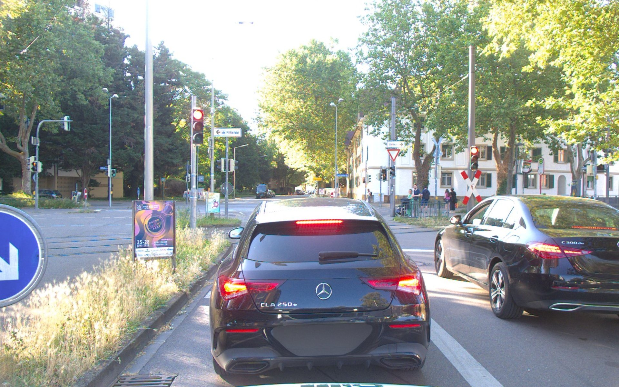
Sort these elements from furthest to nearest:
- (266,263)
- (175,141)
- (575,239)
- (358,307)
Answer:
(175,141), (575,239), (266,263), (358,307)

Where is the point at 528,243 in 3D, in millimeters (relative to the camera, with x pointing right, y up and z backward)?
(2358, -555, -5743)

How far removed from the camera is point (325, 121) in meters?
63.6

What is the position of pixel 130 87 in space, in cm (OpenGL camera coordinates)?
(-2099, 1117, -5947)

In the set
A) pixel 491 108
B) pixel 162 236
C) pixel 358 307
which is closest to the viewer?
pixel 358 307

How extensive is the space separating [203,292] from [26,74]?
118 ft

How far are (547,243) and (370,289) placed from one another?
2873mm

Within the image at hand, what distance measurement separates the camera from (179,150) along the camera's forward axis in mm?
61035

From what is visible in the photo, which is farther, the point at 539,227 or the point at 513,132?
the point at 513,132

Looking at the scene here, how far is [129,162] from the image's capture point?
56.4 meters

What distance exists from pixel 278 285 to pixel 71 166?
60638 millimetres

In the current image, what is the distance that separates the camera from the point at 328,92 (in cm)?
6136

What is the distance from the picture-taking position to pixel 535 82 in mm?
38390

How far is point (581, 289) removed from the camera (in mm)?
5257

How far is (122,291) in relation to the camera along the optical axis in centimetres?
646

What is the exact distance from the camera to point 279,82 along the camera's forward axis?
214ft

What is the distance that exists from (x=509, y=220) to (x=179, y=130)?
2285 inches

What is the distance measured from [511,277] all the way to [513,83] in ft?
109

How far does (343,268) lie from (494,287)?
11.6 feet

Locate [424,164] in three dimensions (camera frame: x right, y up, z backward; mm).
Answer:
(9921, 2200, -46971)

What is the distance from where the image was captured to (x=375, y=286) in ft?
11.8

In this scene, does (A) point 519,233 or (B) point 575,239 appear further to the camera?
(A) point 519,233

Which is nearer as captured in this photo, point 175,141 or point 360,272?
point 360,272
